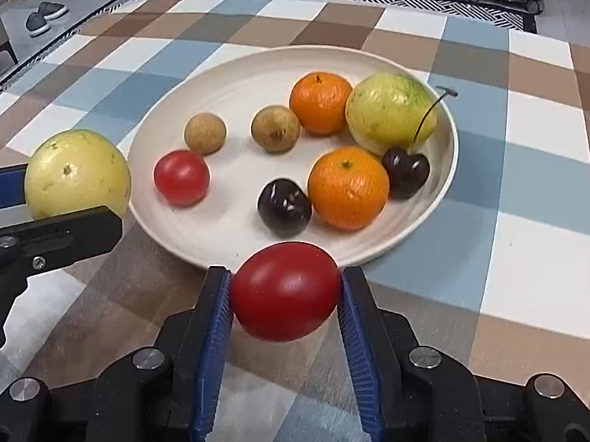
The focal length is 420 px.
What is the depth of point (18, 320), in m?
0.219
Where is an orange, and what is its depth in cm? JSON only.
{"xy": [349, 181], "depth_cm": 21.4}
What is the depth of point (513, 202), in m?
0.237
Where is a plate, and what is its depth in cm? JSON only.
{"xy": [220, 230], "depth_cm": 24.7}
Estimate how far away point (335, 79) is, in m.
0.281
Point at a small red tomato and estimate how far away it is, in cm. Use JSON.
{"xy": [182, 178], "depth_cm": 24.6}
